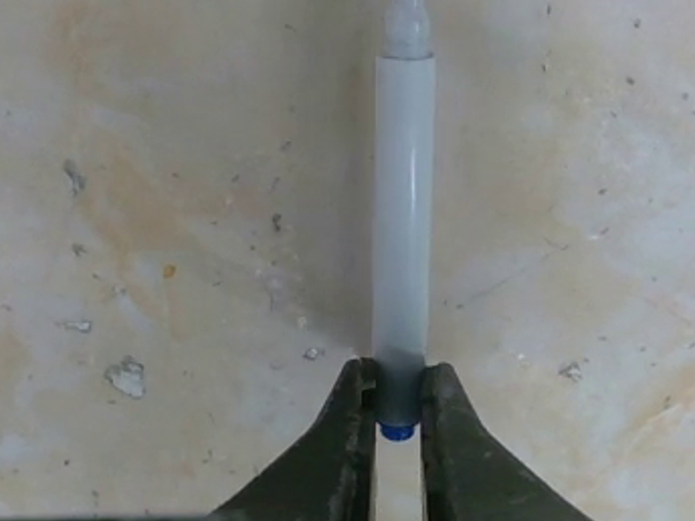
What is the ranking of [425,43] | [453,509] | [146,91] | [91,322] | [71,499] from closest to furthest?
[453,509]
[425,43]
[146,91]
[91,322]
[71,499]

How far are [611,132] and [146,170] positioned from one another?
83mm

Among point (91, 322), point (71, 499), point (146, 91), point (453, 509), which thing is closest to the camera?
point (453, 509)

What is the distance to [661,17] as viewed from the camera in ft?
0.415

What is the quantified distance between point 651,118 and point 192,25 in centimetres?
7.9

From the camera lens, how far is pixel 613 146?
0.136 m

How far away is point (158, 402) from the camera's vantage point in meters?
0.167

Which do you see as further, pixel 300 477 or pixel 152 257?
pixel 152 257

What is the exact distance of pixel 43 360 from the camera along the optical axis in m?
0.165

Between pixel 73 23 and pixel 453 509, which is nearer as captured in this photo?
pixel 453 509

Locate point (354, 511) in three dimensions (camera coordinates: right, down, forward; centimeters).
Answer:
(0.1, 2.6, 8.1)

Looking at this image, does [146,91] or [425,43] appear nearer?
[425,43]

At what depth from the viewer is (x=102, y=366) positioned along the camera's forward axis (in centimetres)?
16.4

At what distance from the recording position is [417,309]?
0.136 meters

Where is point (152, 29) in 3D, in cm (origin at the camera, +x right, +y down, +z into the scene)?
(-3.2, -3.9, 13.5)

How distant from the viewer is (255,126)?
0.461ft

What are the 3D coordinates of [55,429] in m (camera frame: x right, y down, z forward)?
(-0.062, 0.036, 0.172)

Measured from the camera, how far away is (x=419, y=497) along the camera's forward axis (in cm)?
17.2

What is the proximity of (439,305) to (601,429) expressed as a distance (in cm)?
4.5

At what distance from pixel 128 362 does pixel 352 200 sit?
0.192 feet

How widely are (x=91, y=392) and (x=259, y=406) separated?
35mm

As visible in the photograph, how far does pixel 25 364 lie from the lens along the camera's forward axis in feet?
0.545

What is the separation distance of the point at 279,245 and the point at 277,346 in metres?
0.022
